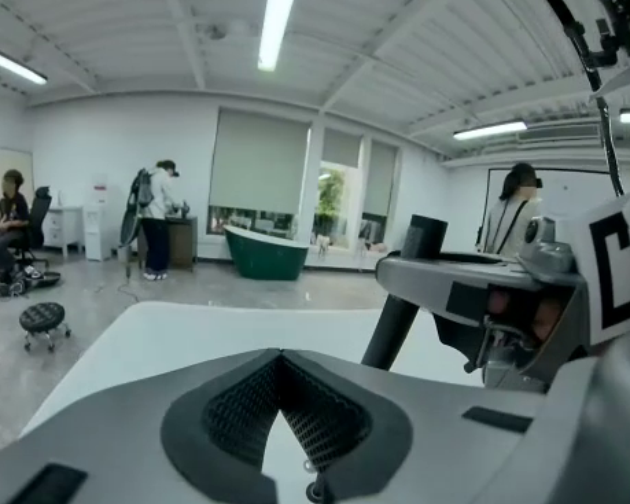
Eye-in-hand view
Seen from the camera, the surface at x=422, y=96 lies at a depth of 253 cm.
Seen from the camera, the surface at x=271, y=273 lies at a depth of 289 cm.
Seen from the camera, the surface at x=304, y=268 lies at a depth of 374 cm.
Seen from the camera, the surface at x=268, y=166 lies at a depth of 327 cm.
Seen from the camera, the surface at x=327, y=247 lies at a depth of 383 cm.
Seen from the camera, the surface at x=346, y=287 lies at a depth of 320 cm.
